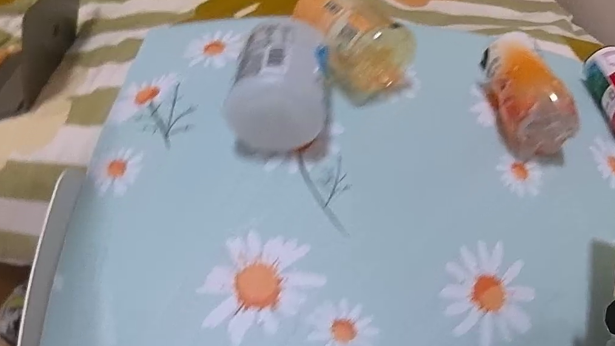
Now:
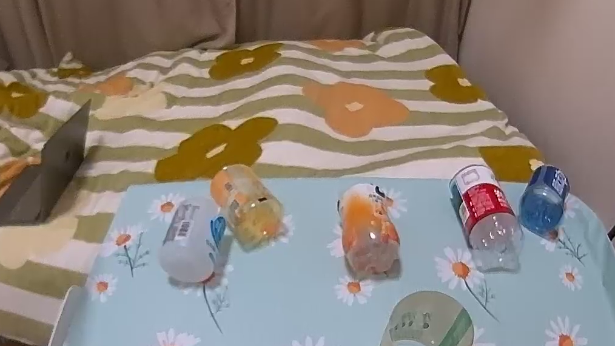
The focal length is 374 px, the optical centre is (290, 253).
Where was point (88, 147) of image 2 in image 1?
[81, 23]
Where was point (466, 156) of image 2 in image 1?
[552, 42]
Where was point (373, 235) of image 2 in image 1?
[554, 102]
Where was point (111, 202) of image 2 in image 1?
[115, 74]
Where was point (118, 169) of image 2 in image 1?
[120, 39]
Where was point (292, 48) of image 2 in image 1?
out of view
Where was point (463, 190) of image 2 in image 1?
[608, 71]
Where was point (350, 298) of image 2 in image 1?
[520, 187]
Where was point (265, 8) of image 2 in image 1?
out of view
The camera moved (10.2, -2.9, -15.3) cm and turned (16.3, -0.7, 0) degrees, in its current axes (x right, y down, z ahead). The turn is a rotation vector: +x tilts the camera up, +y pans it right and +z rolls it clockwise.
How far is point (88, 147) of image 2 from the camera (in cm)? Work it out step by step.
Match in image 1: (81, 23)
Lens distortion: too large to triangulate
Depth by eye ≈ 93.5 cm
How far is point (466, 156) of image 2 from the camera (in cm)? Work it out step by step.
Match in image 1: (552, 42)
Lens distortion: too large to triangulate
Depth by eye ≈ 67.2 cm
